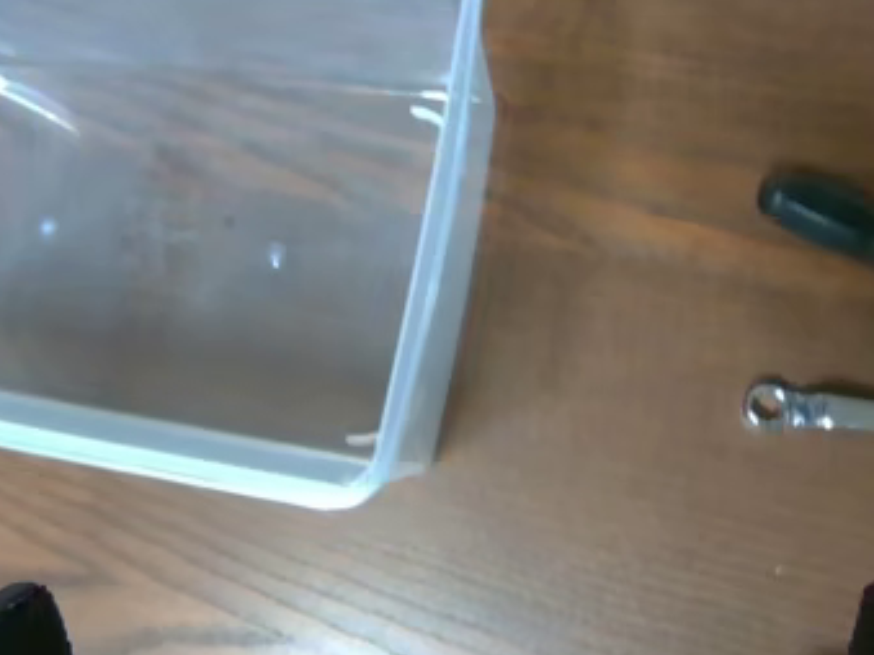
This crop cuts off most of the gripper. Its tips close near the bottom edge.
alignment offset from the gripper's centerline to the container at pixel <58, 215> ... 18.5 cm to the left, 3.7 cm down
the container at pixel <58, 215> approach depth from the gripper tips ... 31.2 cm
